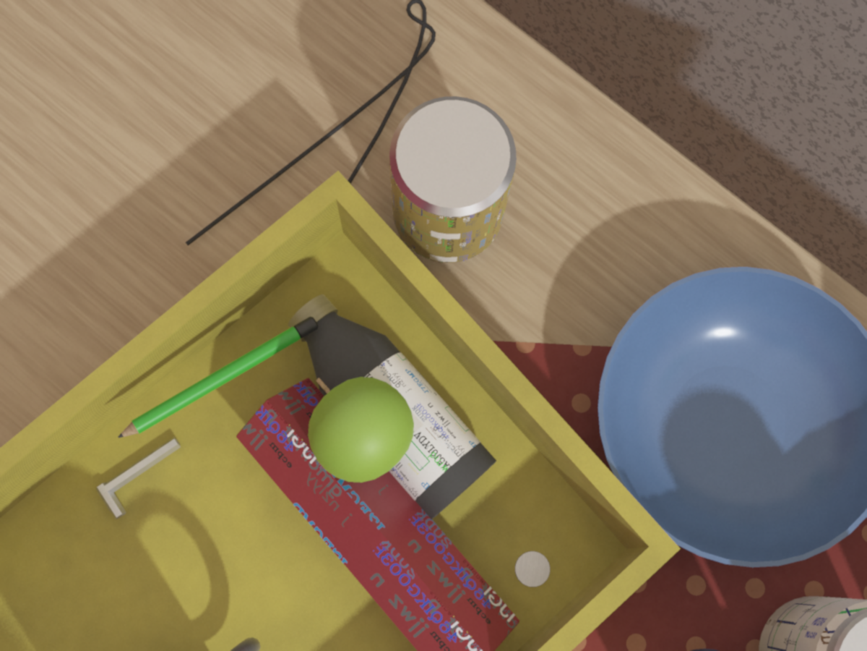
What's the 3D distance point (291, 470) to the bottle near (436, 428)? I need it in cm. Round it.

~9 cm

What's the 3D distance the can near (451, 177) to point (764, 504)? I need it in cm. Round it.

~29 cm

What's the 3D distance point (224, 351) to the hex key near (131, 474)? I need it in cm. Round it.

~10 cm

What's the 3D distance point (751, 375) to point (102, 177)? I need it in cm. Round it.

~45 cm

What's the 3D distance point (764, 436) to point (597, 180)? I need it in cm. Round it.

~20 cm

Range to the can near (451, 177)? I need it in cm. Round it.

It's about 67 cm away.

